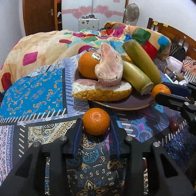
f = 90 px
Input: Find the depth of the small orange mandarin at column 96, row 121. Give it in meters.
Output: 0.105 m.
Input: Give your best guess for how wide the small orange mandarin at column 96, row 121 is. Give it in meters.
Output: 0.034 m.
